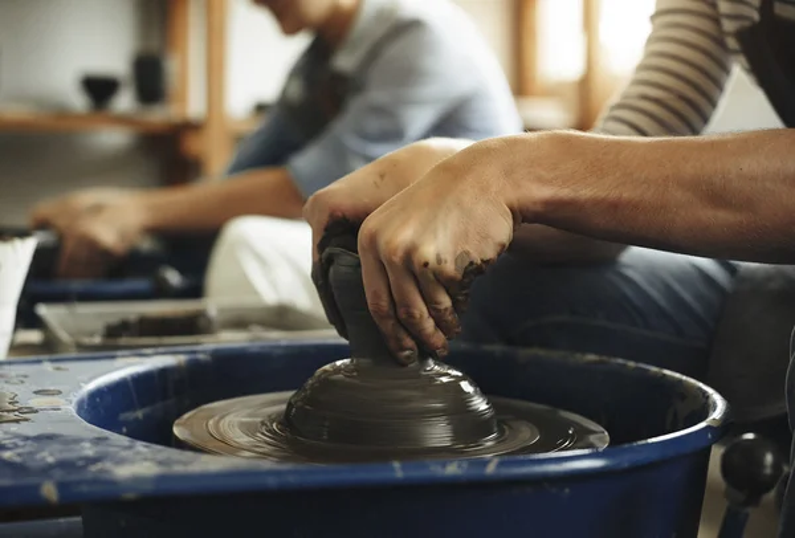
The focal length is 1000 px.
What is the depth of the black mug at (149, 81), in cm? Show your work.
Opposite edges: (147, 52), (151, 104)
Real size ≈ 17.9 cm
Size in the image = sqrt((151 - 147)^2 + (104 - 52)^2) = 52 px
Distance from the camera = focal length * real size / size in the image = 1000 * 17.9 / 52 = 344.2 cm
